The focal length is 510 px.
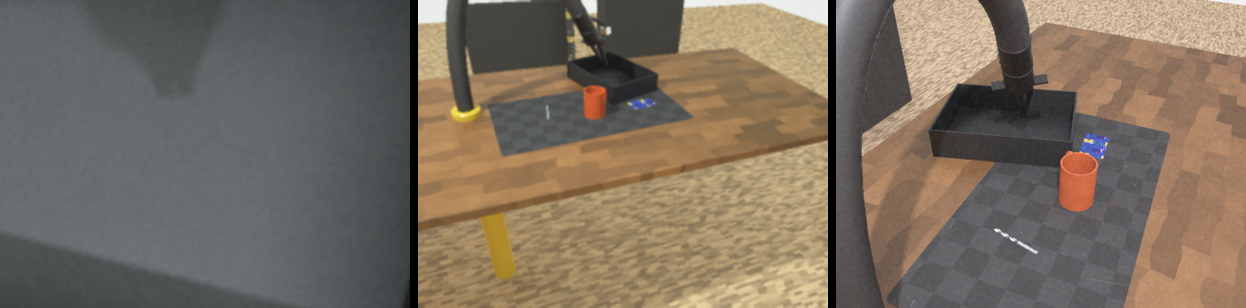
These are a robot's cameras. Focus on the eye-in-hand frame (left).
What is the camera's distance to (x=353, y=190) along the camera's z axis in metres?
0.214

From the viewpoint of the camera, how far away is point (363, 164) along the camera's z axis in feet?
0.709

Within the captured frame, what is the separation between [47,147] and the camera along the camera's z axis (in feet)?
0.612

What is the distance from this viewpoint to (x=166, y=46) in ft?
0.662

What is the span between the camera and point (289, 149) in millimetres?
209

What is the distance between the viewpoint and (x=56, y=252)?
0.600 ft
